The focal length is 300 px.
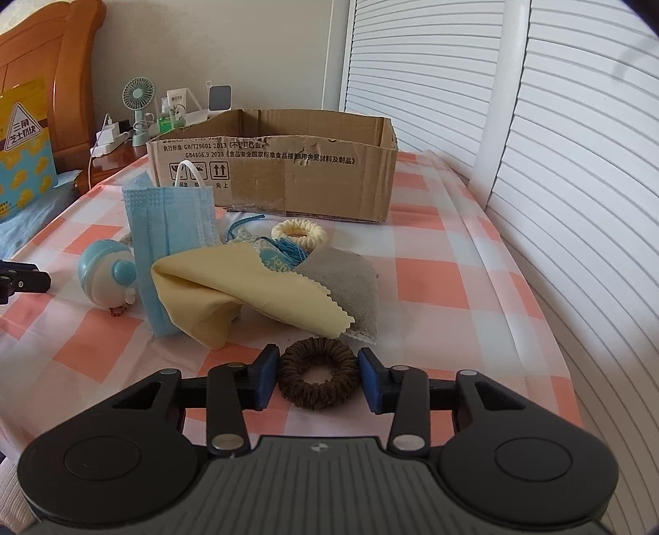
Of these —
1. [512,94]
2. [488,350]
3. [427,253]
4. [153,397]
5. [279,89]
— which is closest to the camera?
[153,397]

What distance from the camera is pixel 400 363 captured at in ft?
0.559

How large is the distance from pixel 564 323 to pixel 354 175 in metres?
0.315

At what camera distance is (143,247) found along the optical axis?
0.481 feet

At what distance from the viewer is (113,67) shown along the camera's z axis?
672 millimetres

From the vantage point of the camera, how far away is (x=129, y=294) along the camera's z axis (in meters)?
0.178

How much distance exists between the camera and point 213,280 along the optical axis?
0.152 m

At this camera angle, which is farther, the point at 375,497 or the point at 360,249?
the point at 360,249

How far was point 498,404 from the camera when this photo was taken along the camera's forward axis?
72 mm

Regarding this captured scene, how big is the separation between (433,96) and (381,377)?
62.8cm

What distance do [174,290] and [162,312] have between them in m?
0.026

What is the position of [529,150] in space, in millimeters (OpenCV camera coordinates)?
(277, -176, 310)

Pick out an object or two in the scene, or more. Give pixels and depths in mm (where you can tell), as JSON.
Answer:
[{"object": "cream scrunchie", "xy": [299, 233]}, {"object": "face mask", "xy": [173, 246], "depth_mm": 157}, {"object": "grey pouch", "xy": [350, 283], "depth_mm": 187}, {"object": "yellow cloth", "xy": [231, 288], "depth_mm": 154}, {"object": "brown scrunchie", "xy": [318, 379], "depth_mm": 150}, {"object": "blue round toy", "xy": [105, 271], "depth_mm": 164}]

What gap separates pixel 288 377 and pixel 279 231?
0.149 m

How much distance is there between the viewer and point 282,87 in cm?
93.0

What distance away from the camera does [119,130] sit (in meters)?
0.706

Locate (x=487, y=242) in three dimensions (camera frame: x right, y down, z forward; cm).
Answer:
(17.4, -4.2, 28.6)

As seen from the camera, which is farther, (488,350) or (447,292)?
(447,292)
